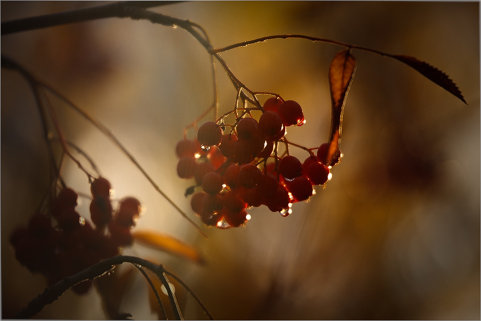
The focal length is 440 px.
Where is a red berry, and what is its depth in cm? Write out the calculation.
Pixel: (100, 211)
Edge pixels: (98, 227), (102, 197)
Size in the image = √((102 − 98)² + (227 − 197)²) = 30 px
Real size ≈ 1.3 cm
Distance = focal length × real size / size in the image = 440 × 1.3 / 30 = 19.1 cm
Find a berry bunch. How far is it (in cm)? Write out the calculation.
Pixel: (249, 165)
Edge pixels: (179, 176), (327, 143)
Size in the image = √((327 − 179)² + (176 − 143)²) = 152 px
Real size ≈ 5.0 cm
Distance = focal length × real size / size in the image = 440 × 5.0 / 152 = 14.5 cm
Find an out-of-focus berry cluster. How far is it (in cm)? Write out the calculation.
Pixel: (75, 234)
Edge pixels: (18, 260), (140, 204)
Size in the image = √((140 − 18)² + (260 − 204)²) = 134 px
Real size ≈ 5.7 cm
Distance = focal length × real size / size in the image = 440 × 5.7 / 134 = 18.7 cm
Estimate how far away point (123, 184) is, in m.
0.23
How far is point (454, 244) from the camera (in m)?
0.25
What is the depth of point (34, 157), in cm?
24.9
